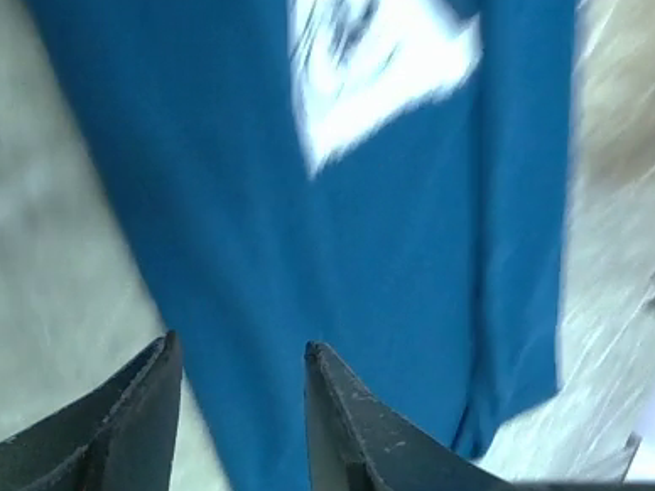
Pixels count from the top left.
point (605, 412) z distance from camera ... 643 millimeters
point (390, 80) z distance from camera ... 263 millimeters
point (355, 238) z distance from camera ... 284 millimeters
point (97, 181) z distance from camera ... 193 millimeters
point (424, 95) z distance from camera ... 281 millimeters
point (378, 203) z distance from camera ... 286 millimeters
